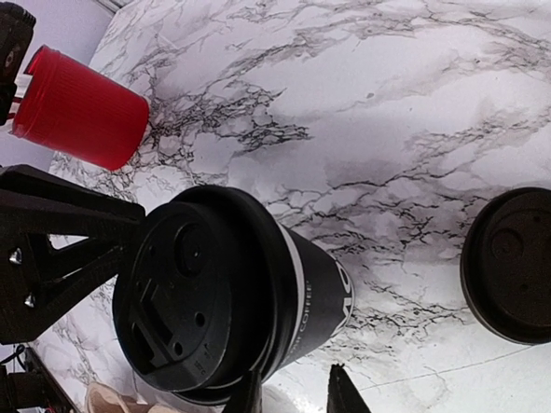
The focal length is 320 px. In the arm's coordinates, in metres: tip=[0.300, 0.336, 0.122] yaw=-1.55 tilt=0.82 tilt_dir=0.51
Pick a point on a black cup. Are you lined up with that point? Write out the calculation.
Black cup: at (225, 295)
Where the gripper would land if it went straight down: (372, 339)
Gap right in the image ≈ -0.015 m
Gap up in the image ≈ 0.028 m
Image right, in the arm's axes = (cos(yaw), sin(yaw)) = (cos(-1.55), sin(-1.55)) = (0.021, -1.000)
Image up, in the arm's axes = (-sin(yaw), cos(yaw)) = (1.000, 0.021)
Move = gap right × image right + gap up × image up = -0.015 × (0.021, -1.000) + 0.028 × (1.000, 0.021) = (0.028, 0.016) m
Target = tip + move = (0.300, 0.336) + (0.028, 0.016) = (0.328, 0.352) m
Length of the move = √(0.028² + 0.016²) = 0.032 m
Lined up (within 0.02 m)? 0.032 ≥ 0.02, so no
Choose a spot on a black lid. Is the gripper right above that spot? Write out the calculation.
Black lid: at (529, 261)
Where the gripper would land if it went straight down: (372, 339)
Gap right in the image ≈ 0.094 m
Gap up in the image ≈ 0.038 m
Image right, in the arm's axes = (cos(yaw), sin(yaw)) = (cos(-1.55), sin(-1.55)) = (0.021, -1.000)
Image up, in the arm's axes = (-sin(yaw), cos(yaw)) = (1.000, 0.021)
Move = gap right × image right + gap up × image up = 0.094 × (0.021, -1.000) + 0.038 × (1.000, 0.021) = (0.040, -0.093) m
Target = tip + move = (0.300, 0.336) + (0.040, -0.093) = (0.340, 0.243) m
Length of the move = √(0.040² + (-0.093)²) = 0.101 m
Lined up (within 0.02 m)? 0.101 ≥ 0.02, so no
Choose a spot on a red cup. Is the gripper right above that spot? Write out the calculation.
Red cup: at (75, 112)
Where the gripper would land if it went straight down: (372, 339)
Gap right in the image ≈ -0.258 m
Gap up in the image ≈ 0.206 m
Image right, in the arm's axes = (cos(yaw), sin(yaw)) = (cos(-1.55), sin(-1.55)) = (0.021, -1.000)
Image up, in the arm's axes = (-sin(yaw), cos(yaw)) = (1.000, 0.021)
Move = gap right × image right + gap up × image up = -0.258 × (0.021, -1.000) + 0.206 × (1.000, 0.021) = (0.201, 0.262) m
Target = tip + move = (0.300, 0.336) + (0.201, 0.262) = (0.501, 0.598) m
Length of the move = √(0.201² + 0.262²) = 0.330 m
Lined up (within 0.02 m)? 0.330 ≥ 0.02, so no
